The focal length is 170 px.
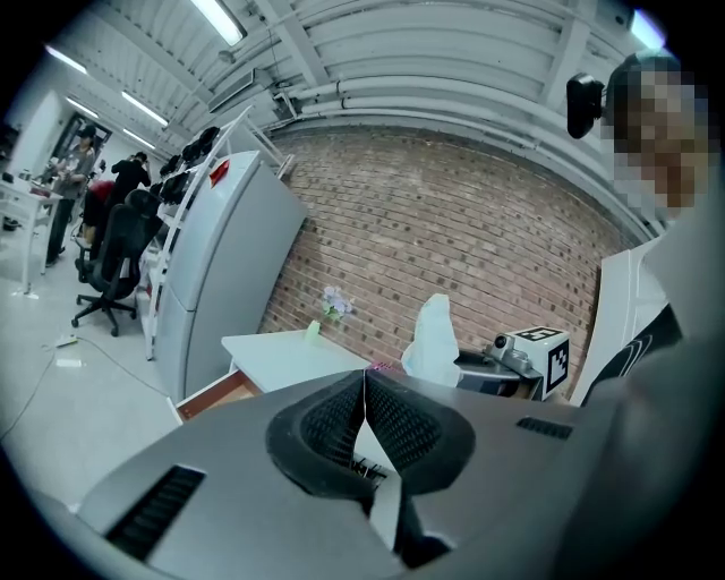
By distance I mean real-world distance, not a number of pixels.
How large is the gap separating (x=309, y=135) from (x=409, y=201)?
151.3 centimetres

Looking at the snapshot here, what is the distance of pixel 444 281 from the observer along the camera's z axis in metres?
0.953

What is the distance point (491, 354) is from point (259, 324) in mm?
1465

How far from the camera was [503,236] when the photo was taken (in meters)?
0.891

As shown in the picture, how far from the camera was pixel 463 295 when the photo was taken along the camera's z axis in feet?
2.997

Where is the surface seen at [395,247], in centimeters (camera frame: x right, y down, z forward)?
(20.3, -25.2, 105.8)

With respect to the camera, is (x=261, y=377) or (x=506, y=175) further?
(x=506, y=175)

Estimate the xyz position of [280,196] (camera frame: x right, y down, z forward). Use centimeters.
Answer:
(-50.9, -55.4, 91.0)

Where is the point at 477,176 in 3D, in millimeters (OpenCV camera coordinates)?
(828, -813, 983)

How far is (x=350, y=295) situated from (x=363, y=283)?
10.8cm

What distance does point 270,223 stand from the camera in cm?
93.0

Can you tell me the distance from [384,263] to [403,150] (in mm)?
1003

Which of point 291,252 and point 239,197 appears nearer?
point 239,197

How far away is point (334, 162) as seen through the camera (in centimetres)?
131.2

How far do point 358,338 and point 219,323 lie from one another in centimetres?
85.2

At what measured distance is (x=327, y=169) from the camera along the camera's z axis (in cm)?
131.6

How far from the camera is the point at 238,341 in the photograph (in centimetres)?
56.2

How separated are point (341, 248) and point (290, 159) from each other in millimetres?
1139

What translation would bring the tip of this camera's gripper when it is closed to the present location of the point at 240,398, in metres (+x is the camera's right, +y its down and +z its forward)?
(-0.527, 0.416, 0.442)

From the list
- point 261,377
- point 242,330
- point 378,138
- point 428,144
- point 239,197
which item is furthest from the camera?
point 378,138

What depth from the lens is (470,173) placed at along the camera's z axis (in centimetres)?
99.8

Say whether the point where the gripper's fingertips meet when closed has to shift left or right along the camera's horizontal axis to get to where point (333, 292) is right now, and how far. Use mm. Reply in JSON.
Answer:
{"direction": "left", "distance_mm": 159}

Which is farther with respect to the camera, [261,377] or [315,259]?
[315,259]

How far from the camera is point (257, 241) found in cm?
89.9

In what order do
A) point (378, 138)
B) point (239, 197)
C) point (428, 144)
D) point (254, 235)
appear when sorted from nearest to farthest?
point (239, 197)
point (254, 235)
point (428, 144)
point (378, 138)

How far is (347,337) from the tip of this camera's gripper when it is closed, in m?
0.980

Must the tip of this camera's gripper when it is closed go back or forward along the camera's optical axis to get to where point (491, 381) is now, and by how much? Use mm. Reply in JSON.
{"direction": "forward", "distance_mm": 28}
